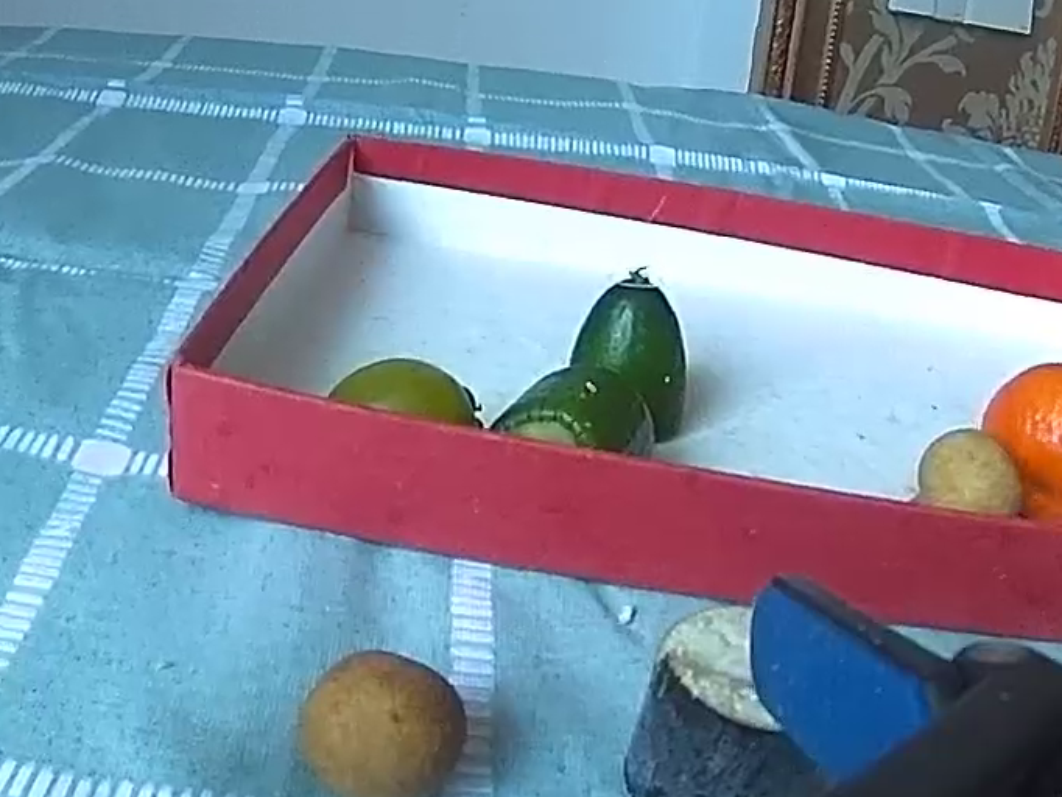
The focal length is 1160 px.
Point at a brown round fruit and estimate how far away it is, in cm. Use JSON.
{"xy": [383, 724], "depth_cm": 17.0}
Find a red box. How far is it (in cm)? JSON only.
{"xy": [522, 238], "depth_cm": 39.8}
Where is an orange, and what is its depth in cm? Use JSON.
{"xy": [1058, 421], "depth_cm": 24.8}
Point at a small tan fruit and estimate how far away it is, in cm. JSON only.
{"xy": [963, 470], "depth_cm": 24.7}
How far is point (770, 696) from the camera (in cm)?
12.6
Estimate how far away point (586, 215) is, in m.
0.40
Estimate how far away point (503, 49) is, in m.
0.93
